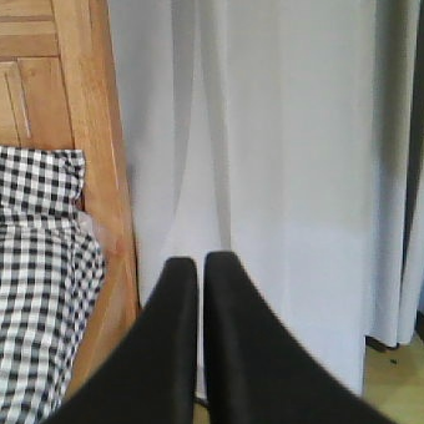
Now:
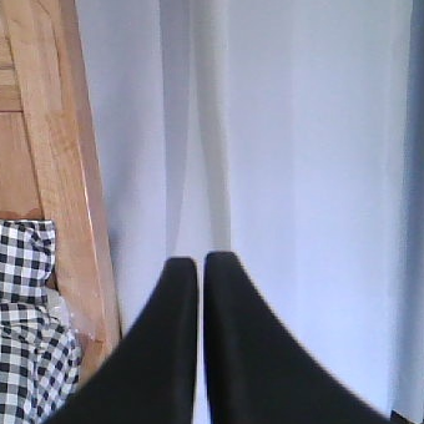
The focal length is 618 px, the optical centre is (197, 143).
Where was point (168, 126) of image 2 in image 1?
[177, 76]
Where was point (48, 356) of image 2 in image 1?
[80, 255]
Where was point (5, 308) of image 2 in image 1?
[44, 218]
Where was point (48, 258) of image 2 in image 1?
[78, 181]
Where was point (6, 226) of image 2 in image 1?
[44, 154]
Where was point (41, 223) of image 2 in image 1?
[73, 152]
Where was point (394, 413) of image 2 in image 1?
[369, 338]
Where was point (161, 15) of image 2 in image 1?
out of view
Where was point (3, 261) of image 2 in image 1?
[42, 182]
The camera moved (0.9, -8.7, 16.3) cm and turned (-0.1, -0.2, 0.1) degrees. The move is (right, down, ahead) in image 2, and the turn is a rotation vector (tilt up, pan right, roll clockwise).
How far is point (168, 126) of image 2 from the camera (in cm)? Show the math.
In image 1: (177, 76)
Lens distortion: small
With the camera's turn undone = (177, 76) rotated by (0.1, 0.2, -0.1) degrees = (179, 75)
Disparity in y = 75 - 126 = -51 px
Pixels from centre = 75 - 143 = -68 px
Depth = (focal length * move down - pixels from centre * move ahead) / disparity = (618 * (-8.7) - (-68) * 16.3) / (-51) = (-5376.6 - (-1108.4)) / (-51) = -4268.2 / (-51) = 83.7 cm
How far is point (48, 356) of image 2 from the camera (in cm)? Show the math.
In image 1: (80, 255)
Lens distortion: small
With the camera's turn undone = (80, 255) rotated by (0.1, 0.2, -0.1) degrees = (82, 254)
Disparity in y = 254 - 356 = -102 px
Pixels from centre = 254 - 143 = 111 px
Depth = (focal length * move down - pixels from centre * move ahead) / disparity = (618 * (-8.7) - 111 * 16.3) / (-102) = (-5376.6 - 1809.3) / (-102) = -7185.9 / (-102) = 70.5 cm
